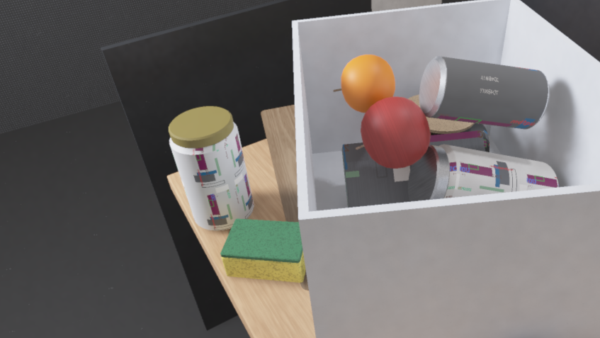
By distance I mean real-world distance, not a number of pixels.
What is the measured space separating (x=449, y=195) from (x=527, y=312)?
14.6 cm

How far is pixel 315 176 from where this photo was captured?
72.1cm

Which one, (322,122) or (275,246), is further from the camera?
(322,122)

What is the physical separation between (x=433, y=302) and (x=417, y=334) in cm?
4.3

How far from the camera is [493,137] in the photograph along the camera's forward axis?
29.23 inches

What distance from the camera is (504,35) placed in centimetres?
66.0

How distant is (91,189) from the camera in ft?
7.113

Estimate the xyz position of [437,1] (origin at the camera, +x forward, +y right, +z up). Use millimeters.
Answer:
(2476, 717, 872)

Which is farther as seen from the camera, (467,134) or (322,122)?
(322,122)

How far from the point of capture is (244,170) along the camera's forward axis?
0.628 meters

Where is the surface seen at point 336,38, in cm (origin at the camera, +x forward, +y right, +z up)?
(65.8, 5.1, 18.0)

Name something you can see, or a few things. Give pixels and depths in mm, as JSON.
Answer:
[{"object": "can", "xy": [483, 93], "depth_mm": 488}, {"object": "jar", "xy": [211, 166], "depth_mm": 582}, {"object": "sponge", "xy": [264, 251], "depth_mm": 555}]

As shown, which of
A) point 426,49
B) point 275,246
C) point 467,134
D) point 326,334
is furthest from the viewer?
point 426,49

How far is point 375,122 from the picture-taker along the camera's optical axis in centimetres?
50.5

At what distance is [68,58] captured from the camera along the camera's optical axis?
8.637ft

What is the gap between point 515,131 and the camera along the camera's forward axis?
2.158 ft

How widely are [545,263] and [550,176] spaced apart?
201 millimetres

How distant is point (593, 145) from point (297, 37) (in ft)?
1.151
